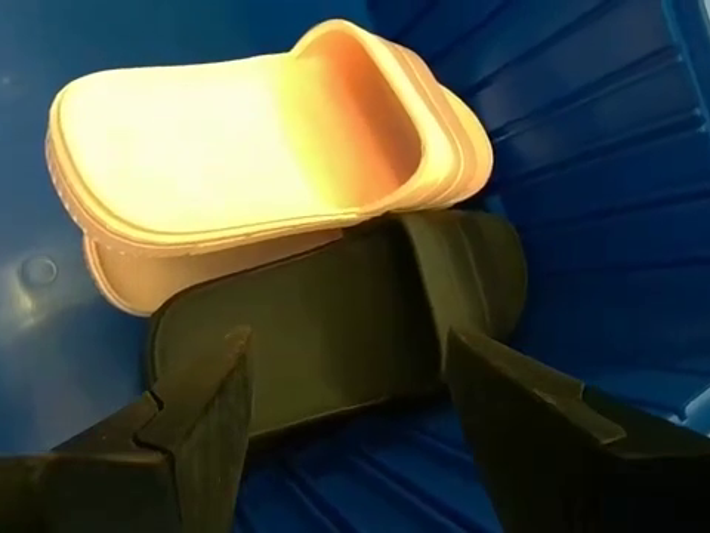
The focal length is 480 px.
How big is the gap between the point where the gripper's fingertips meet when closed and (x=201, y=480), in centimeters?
5.2

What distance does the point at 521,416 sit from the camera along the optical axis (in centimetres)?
7.9

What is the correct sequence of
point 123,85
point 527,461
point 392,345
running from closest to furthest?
point 527,461 → point 123,85 → point 392,345

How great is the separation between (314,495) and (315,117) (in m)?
0.181

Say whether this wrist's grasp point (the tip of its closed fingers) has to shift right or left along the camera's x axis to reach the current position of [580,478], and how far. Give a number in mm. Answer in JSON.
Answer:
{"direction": "right", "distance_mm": 27}

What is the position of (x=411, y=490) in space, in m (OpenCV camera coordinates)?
(0.024, 0.096, 0.207)

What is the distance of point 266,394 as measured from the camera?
220 millimetres

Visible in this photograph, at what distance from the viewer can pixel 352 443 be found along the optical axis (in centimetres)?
25.6

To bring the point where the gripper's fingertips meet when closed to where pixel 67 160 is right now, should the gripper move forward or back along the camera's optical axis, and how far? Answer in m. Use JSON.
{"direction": "forward", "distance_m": 0.047}

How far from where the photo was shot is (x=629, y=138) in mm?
251

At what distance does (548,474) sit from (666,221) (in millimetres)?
222

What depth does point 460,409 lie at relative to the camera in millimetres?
101

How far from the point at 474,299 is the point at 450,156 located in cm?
7.5

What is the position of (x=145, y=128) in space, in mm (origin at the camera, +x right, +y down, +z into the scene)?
(-80, -53, 179)

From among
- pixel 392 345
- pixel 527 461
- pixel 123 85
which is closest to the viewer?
pixel 527 461

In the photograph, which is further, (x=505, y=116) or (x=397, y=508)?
(x=505, y=116)

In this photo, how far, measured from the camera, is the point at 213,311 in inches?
8.57

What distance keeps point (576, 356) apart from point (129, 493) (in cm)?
27.7

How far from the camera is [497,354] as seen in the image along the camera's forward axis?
0.092 meters

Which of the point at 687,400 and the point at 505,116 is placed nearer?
the point at 687,400

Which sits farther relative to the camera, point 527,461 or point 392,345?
point 392,345

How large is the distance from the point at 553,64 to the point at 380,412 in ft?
0.701

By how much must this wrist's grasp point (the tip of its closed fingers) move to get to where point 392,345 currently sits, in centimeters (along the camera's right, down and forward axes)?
(1.6, 2.2, 13.8)

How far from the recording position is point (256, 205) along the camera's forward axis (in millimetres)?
200

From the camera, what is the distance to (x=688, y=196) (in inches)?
9.35

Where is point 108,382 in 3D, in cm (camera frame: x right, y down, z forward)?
(-14.6, 6.9, 27.5)

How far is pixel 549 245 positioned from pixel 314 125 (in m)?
0.168
